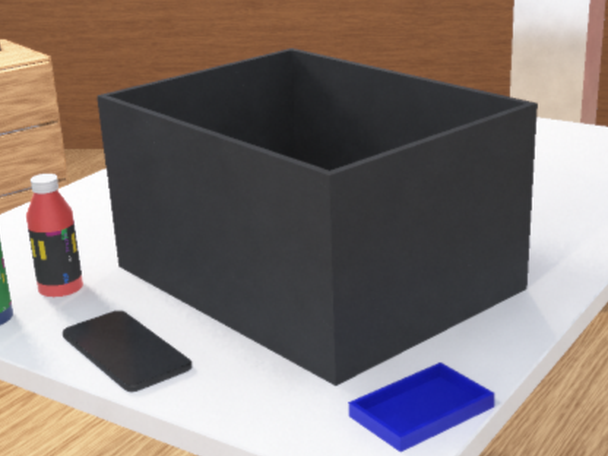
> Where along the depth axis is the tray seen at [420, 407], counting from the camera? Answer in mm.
967 mm
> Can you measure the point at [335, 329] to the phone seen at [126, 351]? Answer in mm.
235 mm
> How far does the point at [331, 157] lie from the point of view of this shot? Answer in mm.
1376 mm
